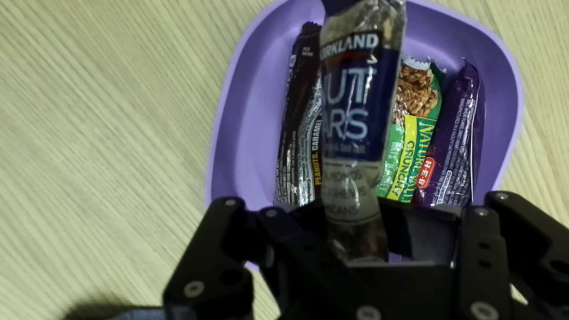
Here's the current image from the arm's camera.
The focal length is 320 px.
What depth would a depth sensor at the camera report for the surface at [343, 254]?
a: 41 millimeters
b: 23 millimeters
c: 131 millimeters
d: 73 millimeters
c
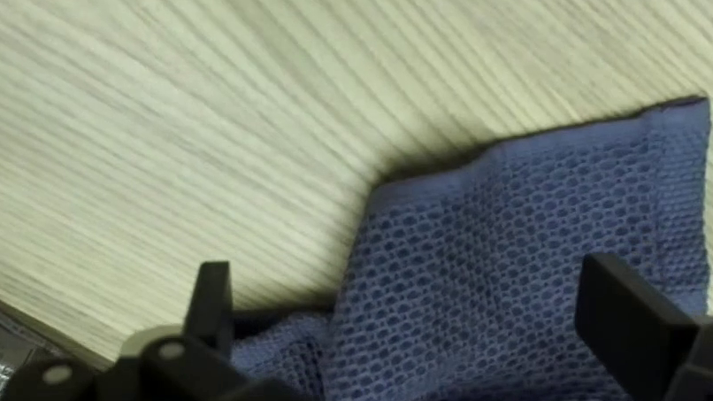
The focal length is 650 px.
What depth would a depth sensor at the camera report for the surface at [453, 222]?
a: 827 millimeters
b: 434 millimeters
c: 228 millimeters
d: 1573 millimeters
c
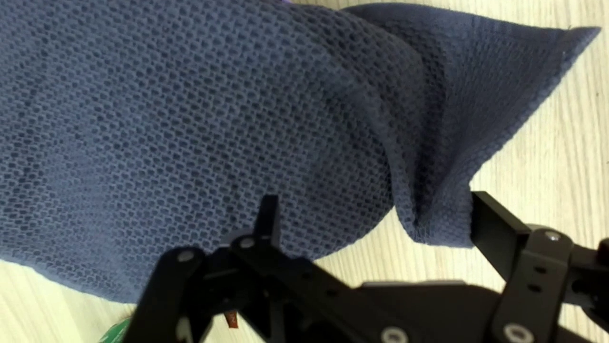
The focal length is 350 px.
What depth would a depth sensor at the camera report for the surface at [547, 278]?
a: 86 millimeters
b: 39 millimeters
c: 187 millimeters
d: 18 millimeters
a
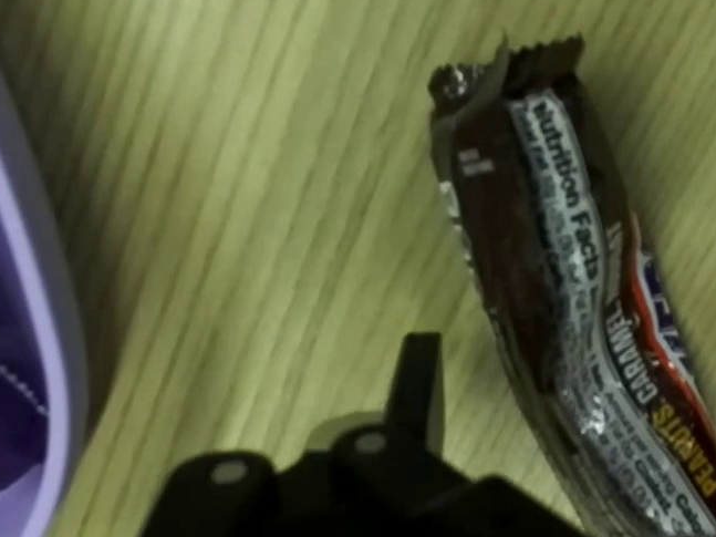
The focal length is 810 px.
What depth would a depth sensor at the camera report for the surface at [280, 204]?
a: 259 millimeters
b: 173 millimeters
b
